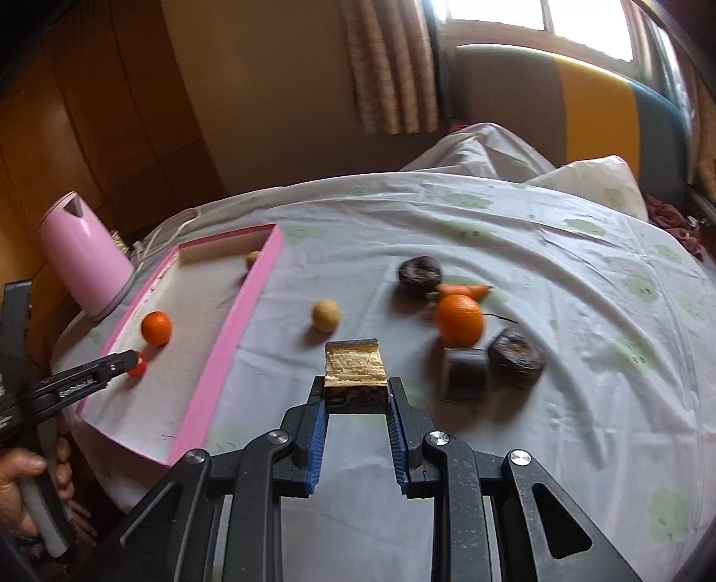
Query: Setting something down next to the tan round fruit near (326, 312) but not between the tan round fruit near (326, 312) and the small orange near (458, 316), which side of the tan round fruit near (326, 312) should it go, right or left?
A: right
B: left
Result: B
Query: Hit the pink-rimmed tray near (160, 415) sideways toward the nearest side edge of the frame. Which way is that, right or left?
A: right
B: left
Result: B
